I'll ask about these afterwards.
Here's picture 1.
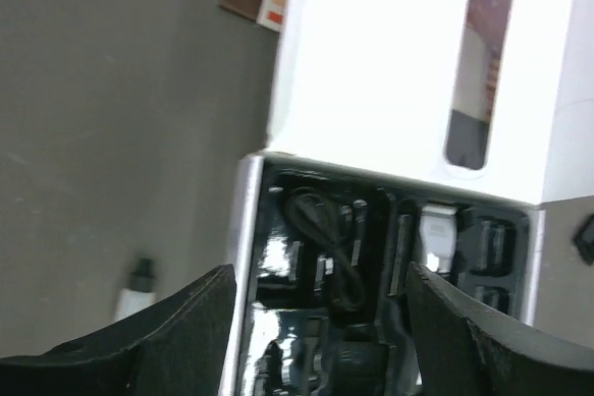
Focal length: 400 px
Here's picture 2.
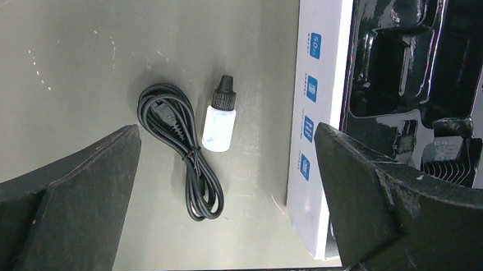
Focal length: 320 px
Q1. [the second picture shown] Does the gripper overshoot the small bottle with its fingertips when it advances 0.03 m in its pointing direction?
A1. no

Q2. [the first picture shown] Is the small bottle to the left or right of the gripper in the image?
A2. left

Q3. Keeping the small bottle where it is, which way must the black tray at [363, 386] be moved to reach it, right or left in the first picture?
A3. left

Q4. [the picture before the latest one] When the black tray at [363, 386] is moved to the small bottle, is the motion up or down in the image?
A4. up

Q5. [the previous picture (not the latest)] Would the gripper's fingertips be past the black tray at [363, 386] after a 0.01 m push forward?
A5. no

